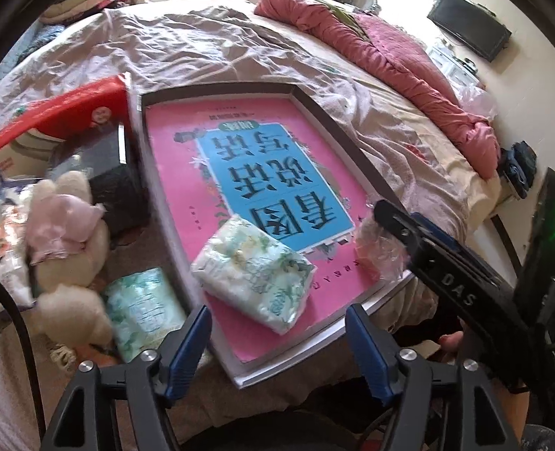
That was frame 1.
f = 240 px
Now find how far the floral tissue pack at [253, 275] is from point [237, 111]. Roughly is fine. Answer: approx. 222 millimeters
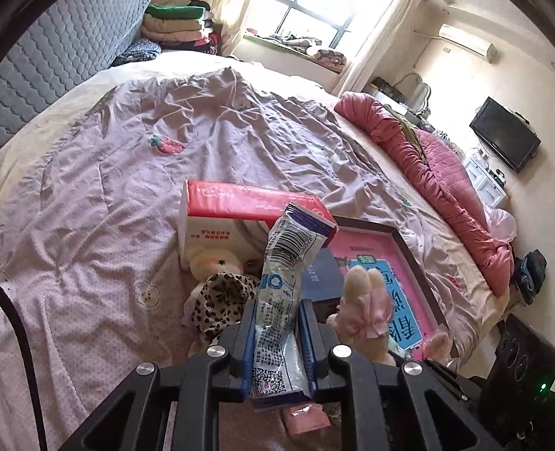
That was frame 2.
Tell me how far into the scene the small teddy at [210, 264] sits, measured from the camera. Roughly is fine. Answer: approx. 202 millimeters
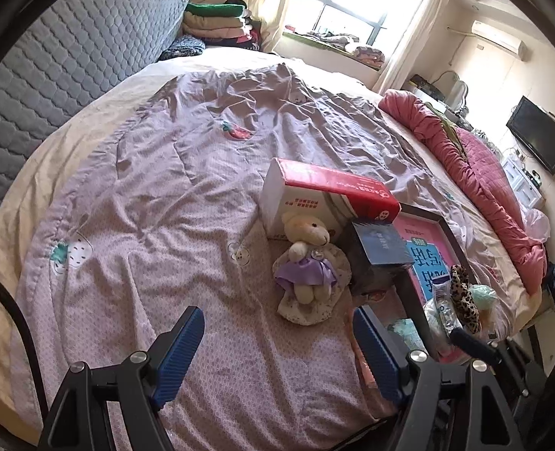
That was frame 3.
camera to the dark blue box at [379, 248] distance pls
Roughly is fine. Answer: approx. 256 millimeters
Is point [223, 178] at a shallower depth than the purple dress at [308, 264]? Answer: no
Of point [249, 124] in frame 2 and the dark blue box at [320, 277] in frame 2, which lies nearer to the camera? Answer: the dark blue box at [320, 277] in frame 2
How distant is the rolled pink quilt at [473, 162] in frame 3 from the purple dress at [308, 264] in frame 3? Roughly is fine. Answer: approx. 1145 millimeters
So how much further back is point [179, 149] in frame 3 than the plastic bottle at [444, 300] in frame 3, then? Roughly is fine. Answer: approx. 104 millimeters
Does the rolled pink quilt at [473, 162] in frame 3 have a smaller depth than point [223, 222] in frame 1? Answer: no
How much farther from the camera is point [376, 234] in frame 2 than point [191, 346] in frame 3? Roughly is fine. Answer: 349 millimeters
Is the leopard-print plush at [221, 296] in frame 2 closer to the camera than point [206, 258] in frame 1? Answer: no
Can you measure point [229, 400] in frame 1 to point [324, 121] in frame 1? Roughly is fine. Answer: approx. 321 millimeters
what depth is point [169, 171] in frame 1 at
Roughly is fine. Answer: approx. 197 millimeters
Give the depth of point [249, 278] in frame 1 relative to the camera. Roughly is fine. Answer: approx. 142 millimeters
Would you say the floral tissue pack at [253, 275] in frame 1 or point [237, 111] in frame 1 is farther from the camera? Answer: point [237, 111] in frame 1
